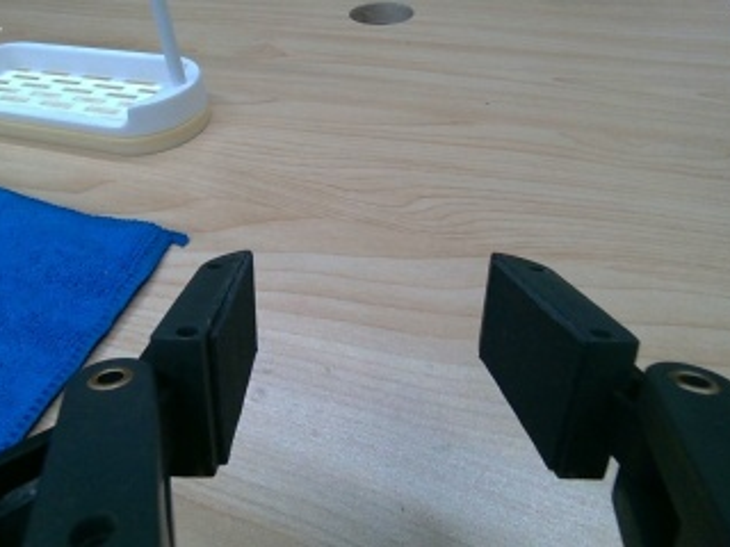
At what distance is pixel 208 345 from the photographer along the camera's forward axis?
0.236 feet

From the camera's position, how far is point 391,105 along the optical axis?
0.282m

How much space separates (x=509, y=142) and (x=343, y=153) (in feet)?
0.275

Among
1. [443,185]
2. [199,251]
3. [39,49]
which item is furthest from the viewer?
[39,49]

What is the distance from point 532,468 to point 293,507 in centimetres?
6.7

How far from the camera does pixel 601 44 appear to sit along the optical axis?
1.093ft

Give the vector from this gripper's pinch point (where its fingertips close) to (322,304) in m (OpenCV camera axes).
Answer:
(-0.016, 0.005, 0.069)

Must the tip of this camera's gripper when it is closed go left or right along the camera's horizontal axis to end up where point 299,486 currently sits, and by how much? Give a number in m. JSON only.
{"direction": "left", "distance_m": 0.019}

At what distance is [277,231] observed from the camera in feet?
0.687

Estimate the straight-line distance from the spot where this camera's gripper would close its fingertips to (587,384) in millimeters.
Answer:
50

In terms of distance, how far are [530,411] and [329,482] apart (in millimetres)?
72

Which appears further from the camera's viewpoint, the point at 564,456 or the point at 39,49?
the point at 39,49

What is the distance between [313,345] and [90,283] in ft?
0.299

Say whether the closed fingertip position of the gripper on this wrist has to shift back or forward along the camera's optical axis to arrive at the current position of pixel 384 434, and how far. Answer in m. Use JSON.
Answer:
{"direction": "forward", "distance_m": 0.034}

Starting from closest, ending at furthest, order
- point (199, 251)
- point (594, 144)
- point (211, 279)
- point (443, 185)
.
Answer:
point (211, 279) → point (199, 251) → point (443, 185) → point (594, 144)

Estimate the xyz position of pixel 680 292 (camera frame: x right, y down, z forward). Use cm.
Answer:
(11.3, 0.7, 18.5)

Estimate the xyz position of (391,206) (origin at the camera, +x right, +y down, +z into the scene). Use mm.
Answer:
(11, -30, 220)

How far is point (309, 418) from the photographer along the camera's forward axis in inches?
5.92

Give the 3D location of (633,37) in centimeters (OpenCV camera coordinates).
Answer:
(17.8, -15.8, 34.1)

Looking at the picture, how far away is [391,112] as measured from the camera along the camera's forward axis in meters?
0.276

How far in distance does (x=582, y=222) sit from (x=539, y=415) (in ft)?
0.485

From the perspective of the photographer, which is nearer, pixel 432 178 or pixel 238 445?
pixel 238 445

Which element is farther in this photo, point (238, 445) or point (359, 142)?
point (359, 142)

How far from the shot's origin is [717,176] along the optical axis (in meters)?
0.233

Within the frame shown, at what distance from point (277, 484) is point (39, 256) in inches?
5.47

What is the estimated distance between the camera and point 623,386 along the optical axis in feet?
0.247

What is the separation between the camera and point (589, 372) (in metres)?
0.074
